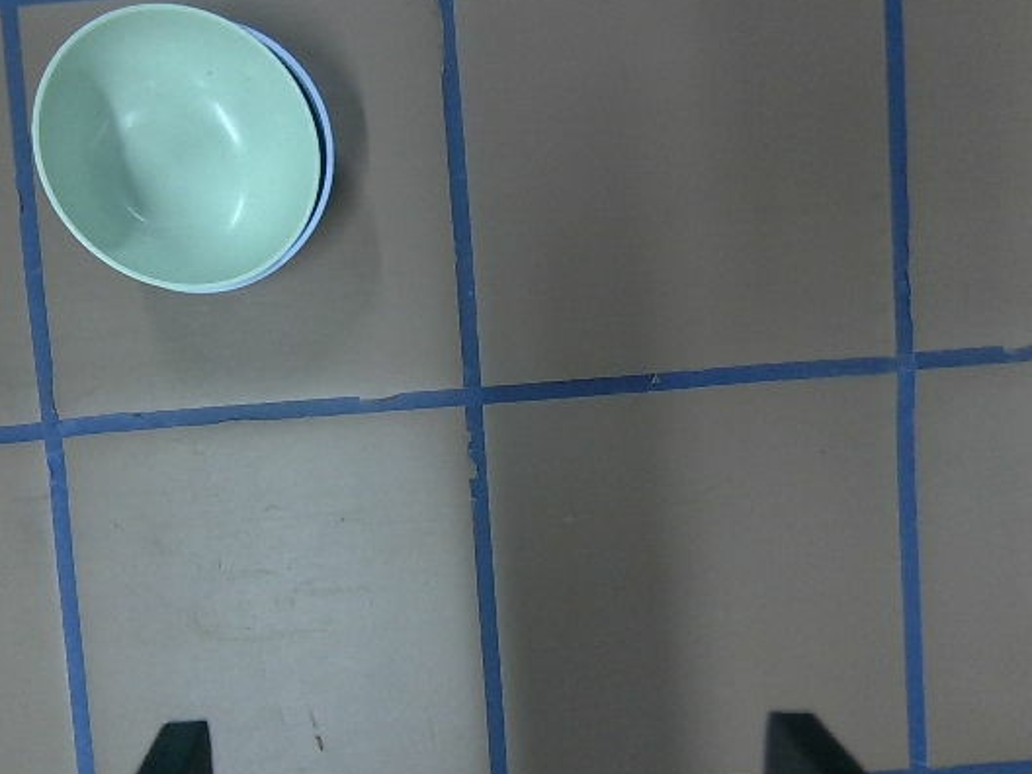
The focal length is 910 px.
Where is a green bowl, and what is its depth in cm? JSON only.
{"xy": [174, 129], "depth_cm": 49.1}
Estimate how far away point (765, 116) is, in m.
0.497
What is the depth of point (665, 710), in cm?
52.2
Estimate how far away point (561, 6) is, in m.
0.495
